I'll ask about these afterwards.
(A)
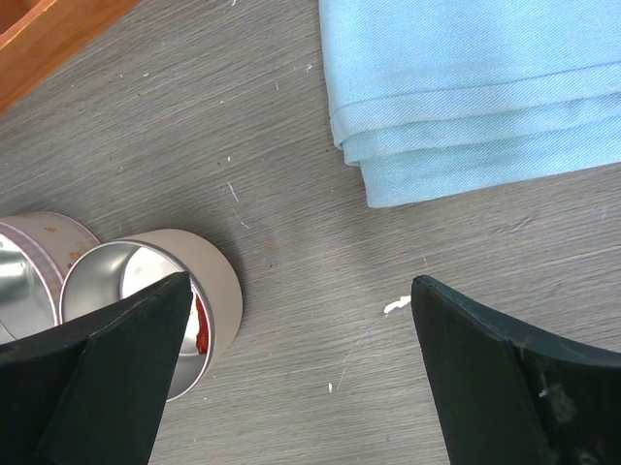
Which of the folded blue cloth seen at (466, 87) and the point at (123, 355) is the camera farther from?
the folded blue cloth seen at (466, 87)

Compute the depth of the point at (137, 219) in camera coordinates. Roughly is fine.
around 31 centimetres

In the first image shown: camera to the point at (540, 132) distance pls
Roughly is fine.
around 21 centimetres

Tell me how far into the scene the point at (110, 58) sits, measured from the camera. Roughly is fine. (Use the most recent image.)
around 29 centimetres

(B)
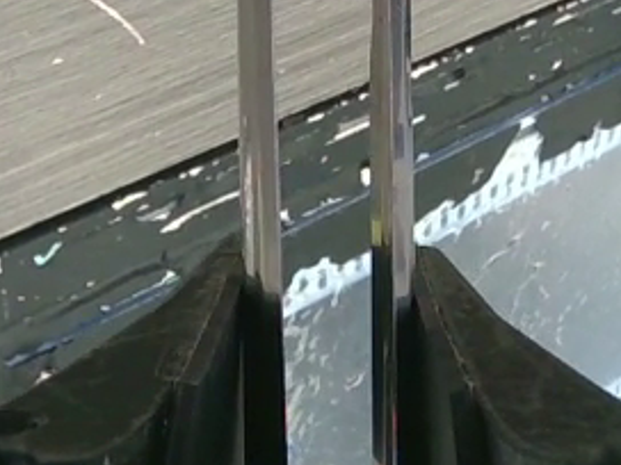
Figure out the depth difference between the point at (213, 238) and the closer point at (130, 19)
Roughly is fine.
around 10 centimetres

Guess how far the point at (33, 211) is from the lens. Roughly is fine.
around 35 centimetres

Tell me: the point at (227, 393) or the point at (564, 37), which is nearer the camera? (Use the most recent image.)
the point at (227, 393)

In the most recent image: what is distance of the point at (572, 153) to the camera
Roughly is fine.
around 51 centimetres

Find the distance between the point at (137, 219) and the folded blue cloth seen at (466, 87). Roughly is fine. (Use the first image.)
around 26 centimetres

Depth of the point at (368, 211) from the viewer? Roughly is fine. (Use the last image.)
around 45 centimetres

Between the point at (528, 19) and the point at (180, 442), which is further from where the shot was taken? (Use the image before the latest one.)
the point at (180, 442)

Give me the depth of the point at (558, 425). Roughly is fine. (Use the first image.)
around 6 centimetres

